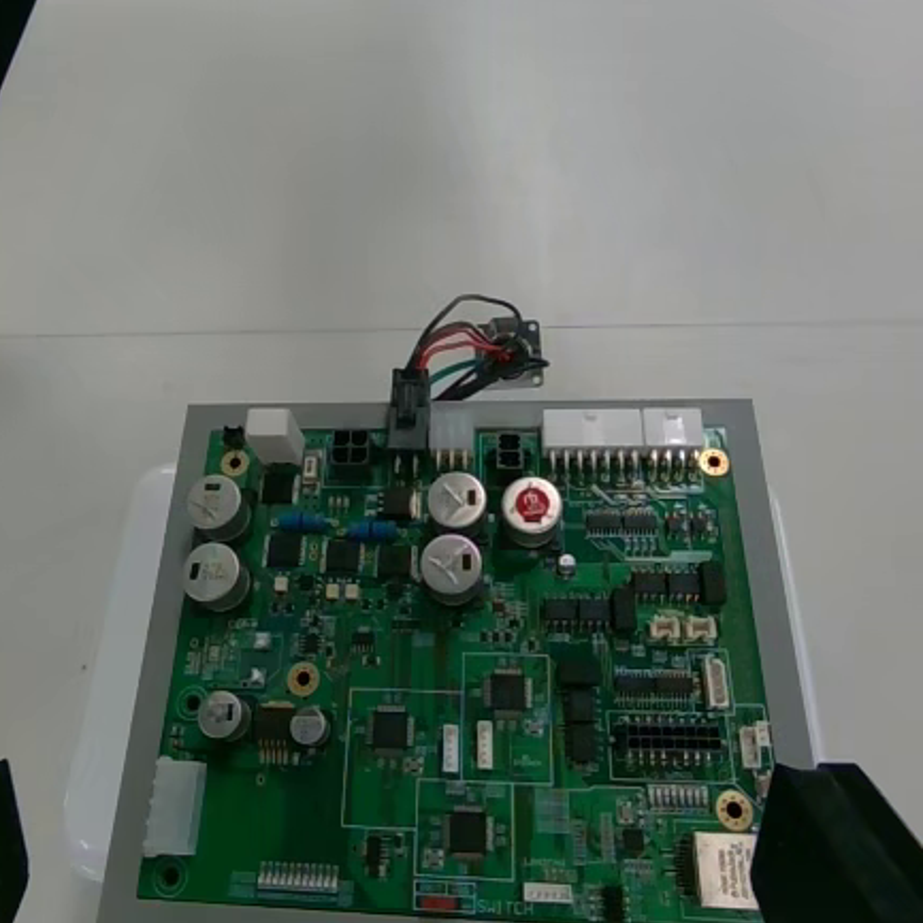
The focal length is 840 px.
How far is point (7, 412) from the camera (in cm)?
47.9
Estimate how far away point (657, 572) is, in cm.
25.2
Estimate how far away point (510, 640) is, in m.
0.251
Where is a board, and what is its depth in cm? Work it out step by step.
Position in the image: (612, 713)
Opposite edges: (177, 652), (762, 683)
Apparent size = √((762 − 177)² + (683 − 652)²) = 586 px
Actual size ≈ 17.4 cm
Depth = focal length × actual size / apparent size = 840 × 17.4 / 586 = 24.9 cm
